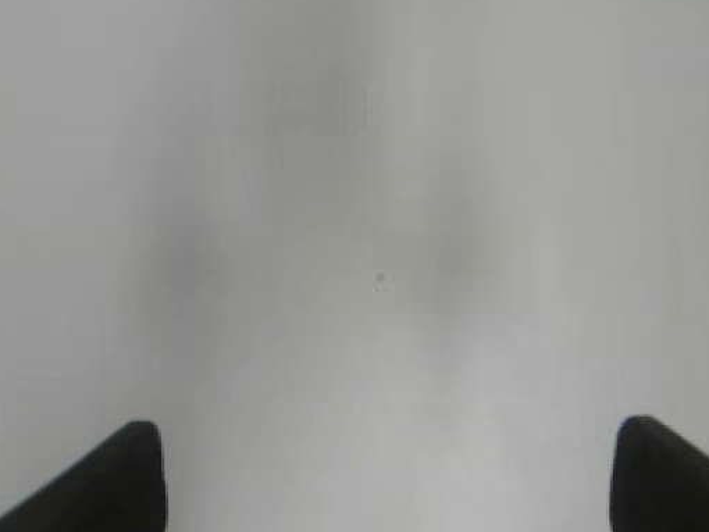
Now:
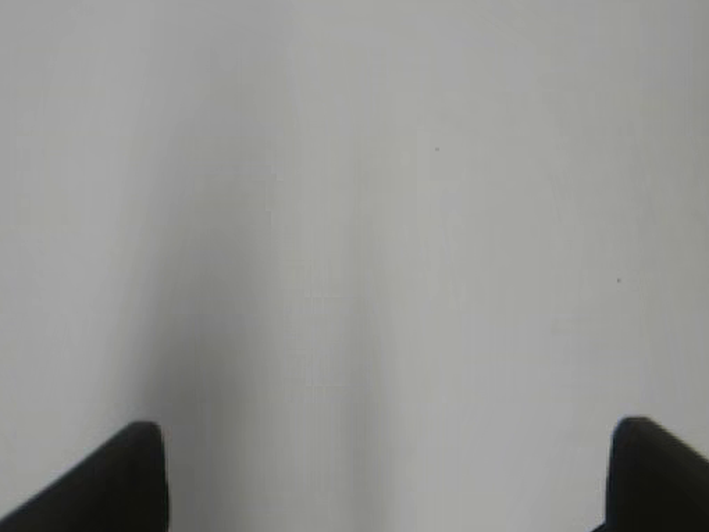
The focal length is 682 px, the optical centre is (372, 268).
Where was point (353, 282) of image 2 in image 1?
[271, 421]
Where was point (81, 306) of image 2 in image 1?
out of view
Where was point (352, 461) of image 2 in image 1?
out of view
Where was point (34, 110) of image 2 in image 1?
out of view
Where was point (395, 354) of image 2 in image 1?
[321, 523]
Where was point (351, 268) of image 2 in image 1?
[268, 401]
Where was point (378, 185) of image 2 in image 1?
[309, 275]
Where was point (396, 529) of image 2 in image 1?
out of view
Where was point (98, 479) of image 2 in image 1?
on the gripper
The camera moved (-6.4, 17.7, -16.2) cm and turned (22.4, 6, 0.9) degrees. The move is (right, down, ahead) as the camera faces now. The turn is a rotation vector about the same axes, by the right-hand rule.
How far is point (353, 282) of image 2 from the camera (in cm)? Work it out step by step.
Same point in image 1: (271, 421)
Lens distortion: small
With the camera's turn undone = (271, 421) rotated by (-22.4, -6, -0.9) degrees = (174, 758)
Shift in y = 758 - 282 = 476 px
Pixels from centre = 758 - 268 = 490 px
Depth = (focal length * move down - pixels from centre * move ahead) / shift = (682 * 17.7 - 490 * (-16.2)) / 476 = (12071.4 - (-7938)) / 476 = 20009.4 / 476 = 42.0 cm
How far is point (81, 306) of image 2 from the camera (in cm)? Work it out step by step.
Same point in image 1: out of view, so can't triangulate
Depth ~ 40.9 cm
